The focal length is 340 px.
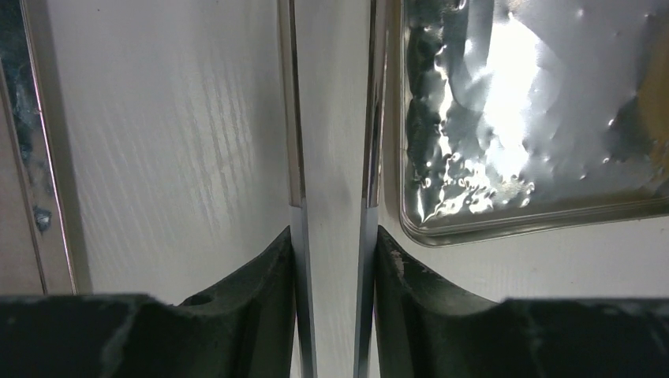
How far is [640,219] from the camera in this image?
201 millimetres

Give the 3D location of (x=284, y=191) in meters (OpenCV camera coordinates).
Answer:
(-0.026, 0.001, 0.162)

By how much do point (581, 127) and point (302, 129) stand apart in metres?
0.141

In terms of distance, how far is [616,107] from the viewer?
0.171m

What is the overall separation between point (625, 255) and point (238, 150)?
236 mm

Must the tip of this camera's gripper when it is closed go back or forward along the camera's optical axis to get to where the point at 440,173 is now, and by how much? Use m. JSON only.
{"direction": "forward", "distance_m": 0.019}

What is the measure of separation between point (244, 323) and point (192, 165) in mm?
110

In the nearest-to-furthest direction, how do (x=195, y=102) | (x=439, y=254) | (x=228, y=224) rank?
(x=195, y=102)
(x=228, y=224)
(x=439, y=254)

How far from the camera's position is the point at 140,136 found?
5.70 inches

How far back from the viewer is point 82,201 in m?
0.150

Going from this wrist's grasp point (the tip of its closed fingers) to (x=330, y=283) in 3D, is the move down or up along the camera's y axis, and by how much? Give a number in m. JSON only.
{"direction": "down", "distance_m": 0.031}

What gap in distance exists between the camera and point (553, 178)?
0.588 feet

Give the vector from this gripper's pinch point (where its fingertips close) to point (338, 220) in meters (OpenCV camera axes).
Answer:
(0.001, -0.004, 0.017)

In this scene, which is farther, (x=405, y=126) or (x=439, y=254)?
(x=439, y=254)

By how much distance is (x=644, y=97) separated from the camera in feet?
0.563

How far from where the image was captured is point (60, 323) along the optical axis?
32 mm

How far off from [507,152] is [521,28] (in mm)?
57

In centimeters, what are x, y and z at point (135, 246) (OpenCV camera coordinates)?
(-9.7, 2.7, 16.0)

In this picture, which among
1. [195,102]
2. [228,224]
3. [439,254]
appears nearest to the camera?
[195,102]

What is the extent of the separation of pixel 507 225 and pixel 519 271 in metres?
0.034

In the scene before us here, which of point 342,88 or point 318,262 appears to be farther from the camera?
point 318,262

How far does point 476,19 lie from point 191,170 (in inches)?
5.60

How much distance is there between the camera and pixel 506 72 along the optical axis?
15.6 cm

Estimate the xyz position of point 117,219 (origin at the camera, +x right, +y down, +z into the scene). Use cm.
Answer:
(-10.2, 1.3, 15.5)

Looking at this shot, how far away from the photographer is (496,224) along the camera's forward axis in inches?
7.26

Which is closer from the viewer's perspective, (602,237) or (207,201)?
(207,201)

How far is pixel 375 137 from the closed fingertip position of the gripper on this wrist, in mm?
47
